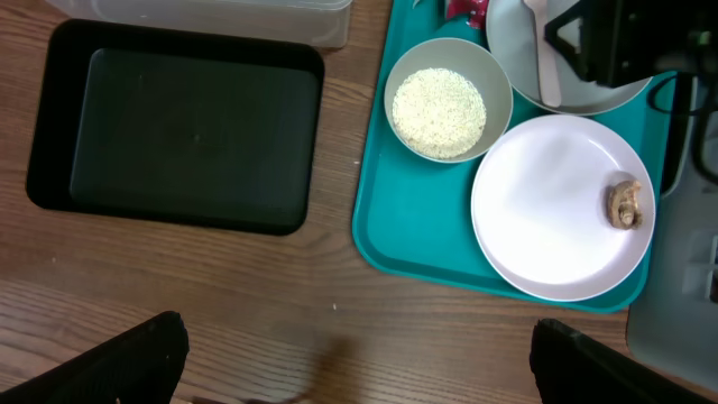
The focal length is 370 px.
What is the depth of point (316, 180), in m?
0.39
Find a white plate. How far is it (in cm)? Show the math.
Location: (554, 248)
Endpoints: (563, 116), (563, 300)
Size in the image = 300 - 116 = 184 px
True size: about 18.6 cm
Distance from the camera = focal length * true size / size in the image = 370 * 18.6 / 184 = 37.4 cm
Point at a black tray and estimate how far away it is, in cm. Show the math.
Location: (177, 112)
Endpoints: (39, 111), (313, 142)
Size in the image = sqrt((313 - 39)^2 + (142 - 111)^2) = 276 px
True size: about 26.6 cm
Distance from the camera = focal length * true size / size in the image = 370 * 26.6 / 276 = 35.7 cm
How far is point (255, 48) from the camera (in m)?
0.38
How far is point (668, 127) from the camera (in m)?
0.37
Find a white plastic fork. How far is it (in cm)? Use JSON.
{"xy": [550, 85], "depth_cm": 38.5}
